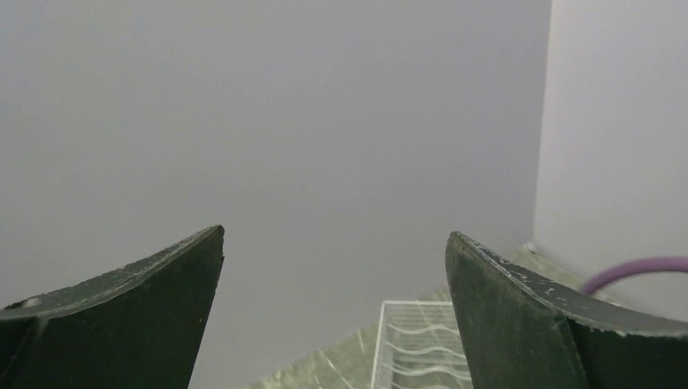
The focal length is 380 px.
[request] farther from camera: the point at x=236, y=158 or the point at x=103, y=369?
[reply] the point at x=236, y=158
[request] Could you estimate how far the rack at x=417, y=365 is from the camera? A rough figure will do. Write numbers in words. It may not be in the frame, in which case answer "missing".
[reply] seven hundred eleven millimetres
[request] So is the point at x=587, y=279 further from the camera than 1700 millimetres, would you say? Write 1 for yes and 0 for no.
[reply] 0
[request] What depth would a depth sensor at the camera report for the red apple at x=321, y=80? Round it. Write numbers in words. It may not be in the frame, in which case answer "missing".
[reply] missing
